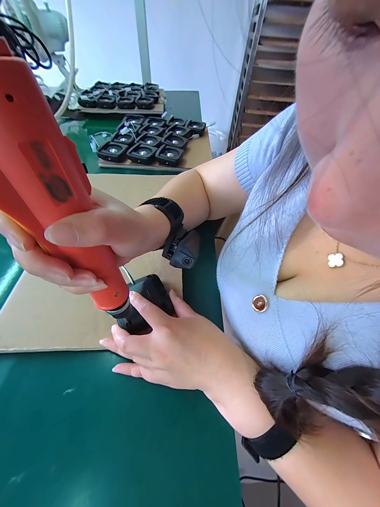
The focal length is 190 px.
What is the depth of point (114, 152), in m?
0.511
